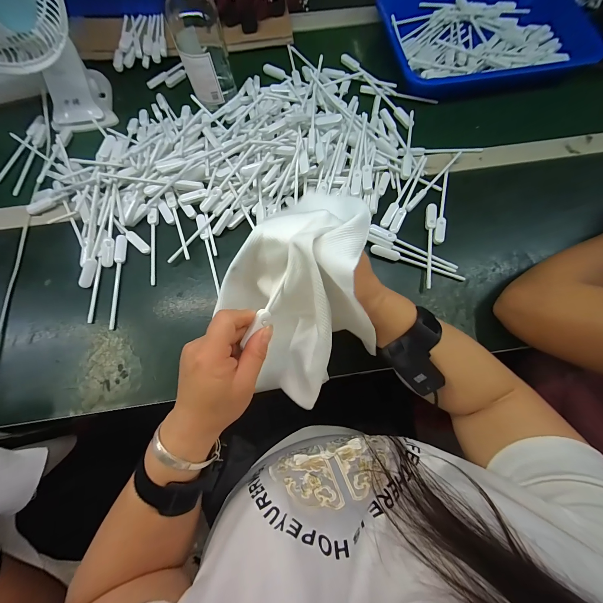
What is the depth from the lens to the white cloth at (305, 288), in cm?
27.2
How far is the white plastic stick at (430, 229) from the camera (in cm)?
39.1
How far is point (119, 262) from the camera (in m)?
0.374
